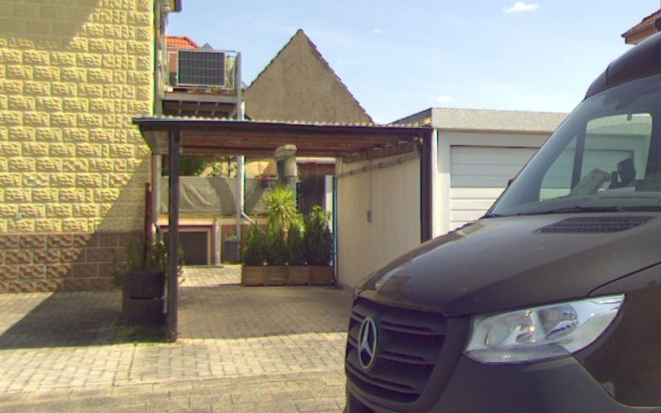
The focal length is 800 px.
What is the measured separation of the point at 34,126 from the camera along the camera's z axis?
45.4ft

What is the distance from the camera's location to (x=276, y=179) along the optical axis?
19689 millimetres

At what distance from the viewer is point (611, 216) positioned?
3186mm

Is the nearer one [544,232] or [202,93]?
[544,232]

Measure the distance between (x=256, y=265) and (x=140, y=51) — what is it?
4022mm

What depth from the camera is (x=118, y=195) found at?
46.3 feet

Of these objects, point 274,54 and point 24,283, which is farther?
point 274,54

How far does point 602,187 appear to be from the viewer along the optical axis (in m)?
3.94

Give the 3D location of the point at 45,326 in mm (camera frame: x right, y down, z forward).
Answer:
(-3196, 1311, 9881)

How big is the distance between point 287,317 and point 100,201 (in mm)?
5307

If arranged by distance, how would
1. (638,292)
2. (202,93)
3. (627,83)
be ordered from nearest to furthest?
(638,292), (627,83), (202,93)

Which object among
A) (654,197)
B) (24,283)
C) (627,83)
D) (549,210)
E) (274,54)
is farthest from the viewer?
(274,54)

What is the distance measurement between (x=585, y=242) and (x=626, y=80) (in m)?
1.71

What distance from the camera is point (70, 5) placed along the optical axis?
1390 centimetres

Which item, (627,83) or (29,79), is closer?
(627,83)

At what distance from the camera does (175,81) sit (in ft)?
62.5

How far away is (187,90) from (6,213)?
6.27 meters

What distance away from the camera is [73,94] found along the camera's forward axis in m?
14.0

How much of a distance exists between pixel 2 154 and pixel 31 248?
151 cm

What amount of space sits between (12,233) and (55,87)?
2.36 metres

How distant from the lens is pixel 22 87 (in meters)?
13.8

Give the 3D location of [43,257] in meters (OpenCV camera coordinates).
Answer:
(-4.51, 0.77, 13.86)

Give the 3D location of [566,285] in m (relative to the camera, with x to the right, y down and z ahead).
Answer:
(0.87, 0.28, 2.88)
